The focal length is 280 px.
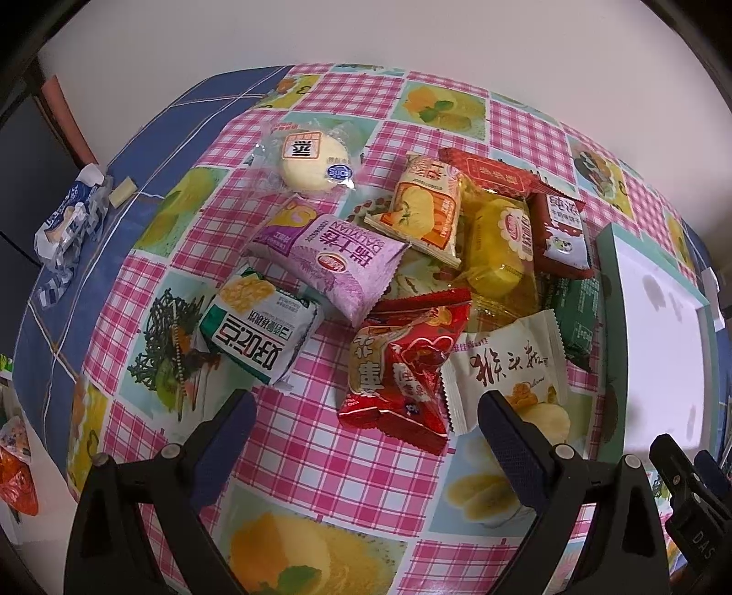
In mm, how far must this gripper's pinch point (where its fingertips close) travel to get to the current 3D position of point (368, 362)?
13

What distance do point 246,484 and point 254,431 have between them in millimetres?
36

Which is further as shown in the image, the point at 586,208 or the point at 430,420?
the point at 586,208

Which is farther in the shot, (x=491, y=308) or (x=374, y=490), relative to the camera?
(x=491, y=308)

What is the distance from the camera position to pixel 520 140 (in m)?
0.26

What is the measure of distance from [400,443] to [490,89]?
0.48 metres

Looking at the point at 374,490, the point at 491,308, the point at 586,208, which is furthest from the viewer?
the point at 586,208

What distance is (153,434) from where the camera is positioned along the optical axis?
0.486 feet

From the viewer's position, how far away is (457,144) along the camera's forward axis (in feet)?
0.84

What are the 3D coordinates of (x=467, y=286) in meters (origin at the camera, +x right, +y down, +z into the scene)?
(0.068, -0.018, 0.177)

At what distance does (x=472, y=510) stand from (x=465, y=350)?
10.6 centimetres

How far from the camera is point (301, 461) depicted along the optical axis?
150mm

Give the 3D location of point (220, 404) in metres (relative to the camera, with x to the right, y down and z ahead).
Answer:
(-0.095, 0.059, 0.161)

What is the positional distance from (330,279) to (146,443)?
7.22 inches

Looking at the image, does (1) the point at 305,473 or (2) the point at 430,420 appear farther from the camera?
(1) the point at 305,473

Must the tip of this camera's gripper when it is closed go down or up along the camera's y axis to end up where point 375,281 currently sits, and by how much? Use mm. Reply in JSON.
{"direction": "up", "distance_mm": 54}

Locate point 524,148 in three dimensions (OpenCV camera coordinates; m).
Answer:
(0.195, -0.202, 0.259)

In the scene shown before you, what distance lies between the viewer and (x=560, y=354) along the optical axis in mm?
151

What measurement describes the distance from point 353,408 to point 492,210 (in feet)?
0.51

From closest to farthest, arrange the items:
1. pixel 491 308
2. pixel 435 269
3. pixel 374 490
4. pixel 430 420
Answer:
pixel 430 420 → pixel 374 490 → pixel 491 308 → pixel 435 269

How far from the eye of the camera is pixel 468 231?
0.591 ft

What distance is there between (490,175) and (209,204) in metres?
0.27

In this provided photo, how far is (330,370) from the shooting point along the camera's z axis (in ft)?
0.56

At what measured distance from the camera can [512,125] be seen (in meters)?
0.27

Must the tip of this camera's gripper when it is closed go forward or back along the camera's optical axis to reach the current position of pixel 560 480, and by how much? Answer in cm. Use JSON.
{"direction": "back", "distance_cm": 7.9}

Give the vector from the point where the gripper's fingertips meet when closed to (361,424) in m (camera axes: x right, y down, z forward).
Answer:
(-0.002, 0.025, 0.015)

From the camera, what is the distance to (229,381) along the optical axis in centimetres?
16.6
